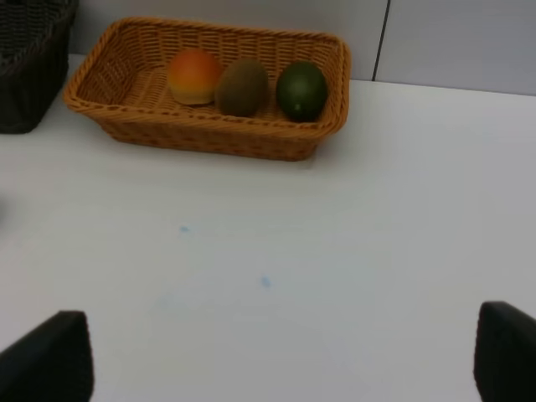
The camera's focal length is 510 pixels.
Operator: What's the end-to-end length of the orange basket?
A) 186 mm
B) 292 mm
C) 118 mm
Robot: B) 292 mm
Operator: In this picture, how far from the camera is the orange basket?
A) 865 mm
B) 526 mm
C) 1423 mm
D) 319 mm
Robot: B) 526 mm
